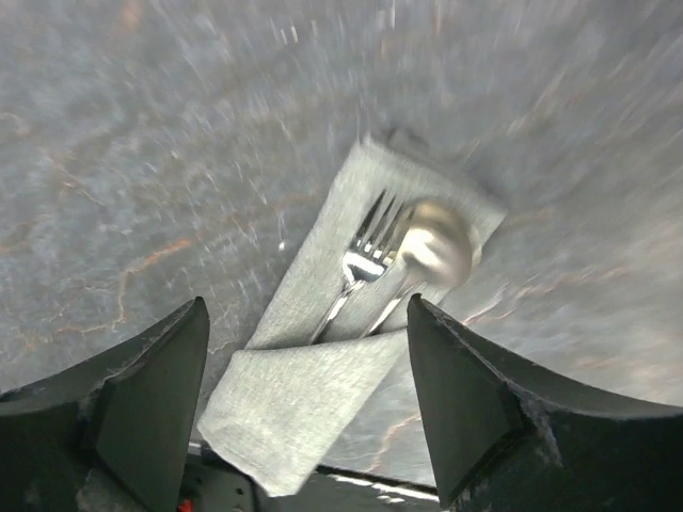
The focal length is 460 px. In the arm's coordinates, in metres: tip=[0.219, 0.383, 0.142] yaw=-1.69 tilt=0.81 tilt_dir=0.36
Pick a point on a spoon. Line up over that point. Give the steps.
Spoon: at (439, 255)
Where the gripper would land: (404, 250)
Gap right in the image ≈ 0.019 m
Gap up in the image ≈ -0.001 m
Image right, in the arm's axes = (cos(yaw), sin(yaw)) = (cos(-1.69), sin(-1.69)) = (-0.119, -0.993)
Image up, in the arm's axes = (-sin(yaw), cos(yaw)) = (0.993, -0.119)
Move = gap right · image right + gap up · image up = 0.019 · (-0.119, -0.993) + (-0.001) · (0.993, -0.119) = (-0.003, -0.019) m
New position = tip + move = (0.219, 0.383) + (-0.003, -0.019) = (0.216, 0.364) m
Length of the move = √((-0.003)² + (-0.019)²) = 0.019 m
Lined up to begin with (within 0.02 m)? 0.019 < 0.02, so yes
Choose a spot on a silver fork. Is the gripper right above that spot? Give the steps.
Silver fork: at (369, 255)
Where the gripper would land: (404, 250)
Gap right in the image ≈ -0.022 m
Gap up in the image ≈ -0.005 m
Image right, in the arm's axes = (cos(yaw), sin(yaw)) = (cos(-1.69), sin(-1.69)) = (-0.119, -0.993)
Image up, in the arm's axes = (-sin(yaw), cos(yaw)) = (0.993, -0.119)
Move = gap right · image right + gap up · image up = -0.022 · (-0.119, -0.993) + (-0.005) · (0.993, -0.119) = (-0.002, 0.022) m
New position = tip + move = (0.219, 0.383) + (-0.002, 0.022) = (0.217, 0.405) m
Length of the move = √((-0.002)² + 0.022²) = 0.022 m
Lined up (within 0.02 m)? 0.022 ≥ 0.02, so no
